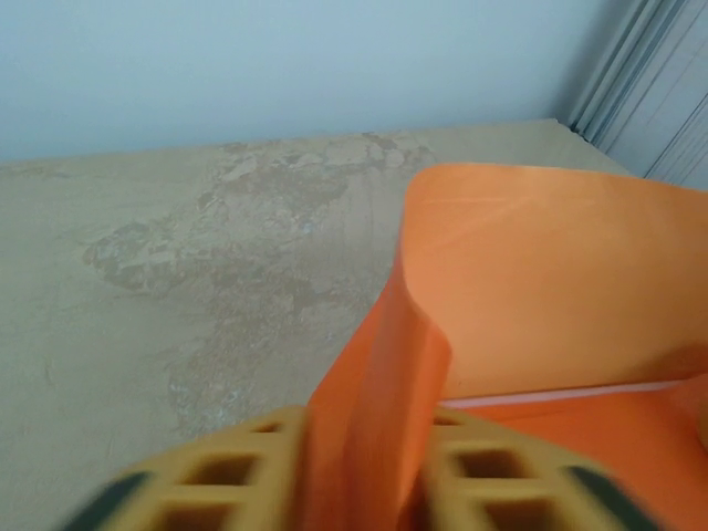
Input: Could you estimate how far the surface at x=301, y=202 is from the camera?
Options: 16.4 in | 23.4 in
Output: 16.4 in
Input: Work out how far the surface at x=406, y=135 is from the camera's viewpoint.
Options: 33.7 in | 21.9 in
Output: 21.9 in
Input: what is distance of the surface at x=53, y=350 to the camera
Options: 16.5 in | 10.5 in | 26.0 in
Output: 10.5 in
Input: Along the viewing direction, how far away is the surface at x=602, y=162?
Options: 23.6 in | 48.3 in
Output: 23.6 in
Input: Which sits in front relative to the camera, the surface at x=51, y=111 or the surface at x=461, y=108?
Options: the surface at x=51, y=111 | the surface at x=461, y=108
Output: the surface at x=51, y=111
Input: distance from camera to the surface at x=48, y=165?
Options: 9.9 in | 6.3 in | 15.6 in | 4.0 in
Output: 15.6 in
